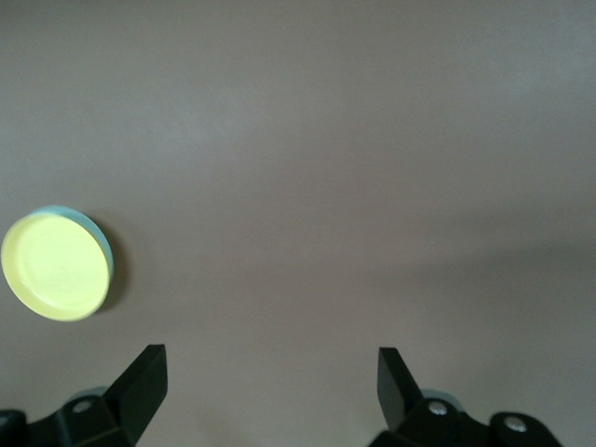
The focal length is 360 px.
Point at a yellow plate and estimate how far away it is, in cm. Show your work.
Pixel: (54, 264)
Edge pixels: (13, 225), (97, 308)
Apparent size = sqrt((97 - 13)**2 + (308 - 225)**2) = 118 px
Actual size ~ 19.2 cm
Depth = focal length * actual size / apparent size = 360 * 19.2 / 118 = 58.6 cm
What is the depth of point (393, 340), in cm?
59.0
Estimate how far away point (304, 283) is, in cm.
58.7
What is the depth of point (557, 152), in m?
0.505
